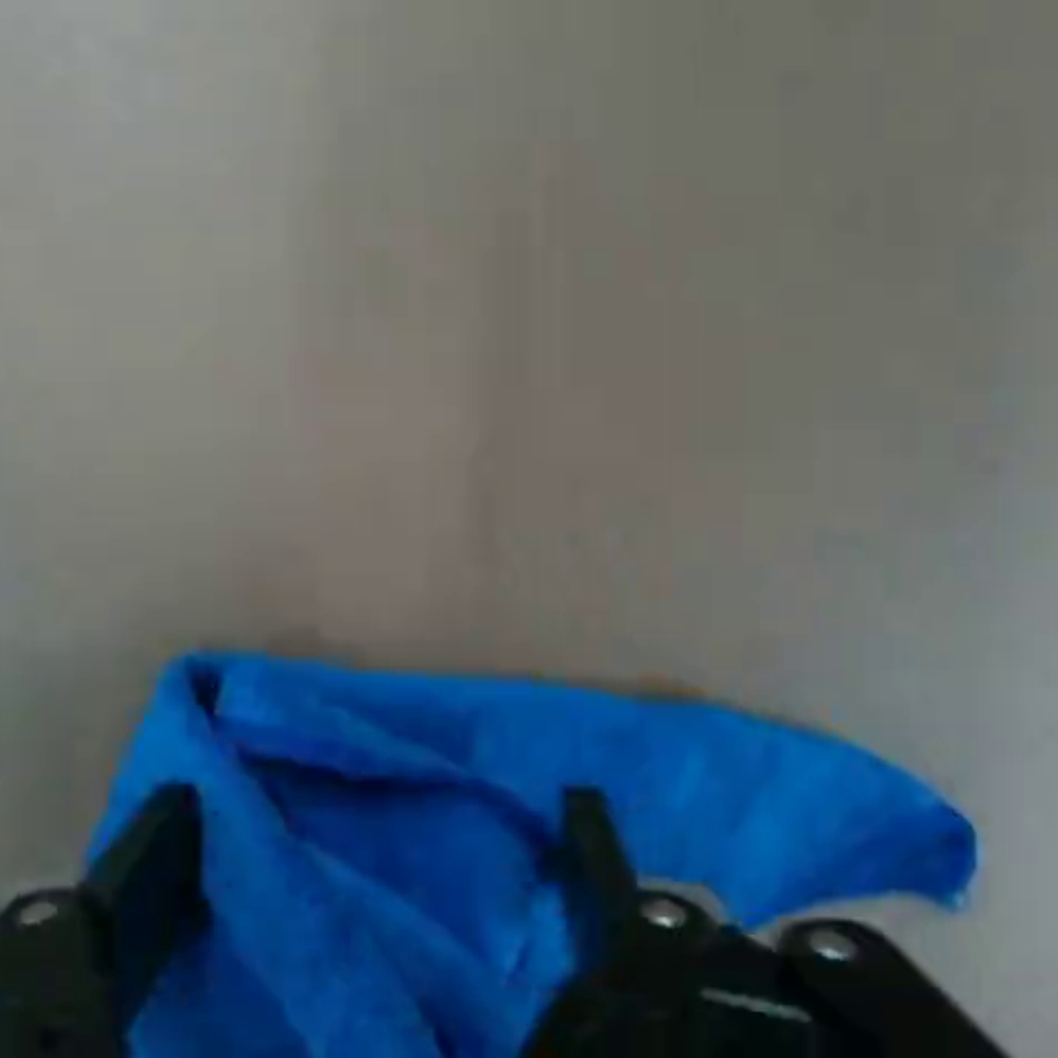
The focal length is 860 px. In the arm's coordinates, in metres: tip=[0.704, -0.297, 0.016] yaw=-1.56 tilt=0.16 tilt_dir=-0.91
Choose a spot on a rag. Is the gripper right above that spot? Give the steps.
Rag: pixel (448, 849)
Spot straight below the gripper: (383, 818)
Gap right in the picture: about 0.011 m
Gap up in the picture: about -0.005 m
Picture right, in the arm's axes = (cos(yaw), sin(yaw)) = (cos(-1.56), sin(-1.56)) = (0.011, -1.000)
Picture up, in the arm's axes = (-sin(yaw), cos(yaw)) = (1.000, 0.011)
Move = gap right * picture right + gap up * picture up = 0.011 * (0.011, -1.000) + (-0.005) * (1.000, 0.011) = (-0.005, -0.011) m
New position = tip + move = (0.704, -0.297) + (-0.005, -0.011) = (0.699, -0.308) m
Distance to move = sqrt((-0.005)^2 + (-0.011)^2) = 0.012 m
Lined up (within 0.02 m)? 0.012 < 0.02, so yes
